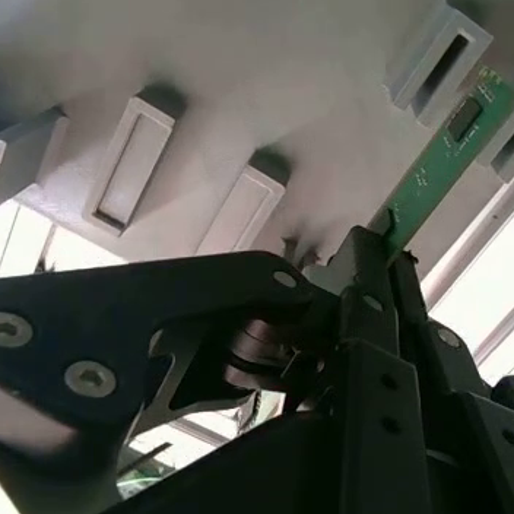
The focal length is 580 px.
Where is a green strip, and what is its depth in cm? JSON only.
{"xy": [434, 173], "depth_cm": 15.6}
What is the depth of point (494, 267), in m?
0.258
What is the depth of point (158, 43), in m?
0.208
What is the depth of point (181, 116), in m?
0.222
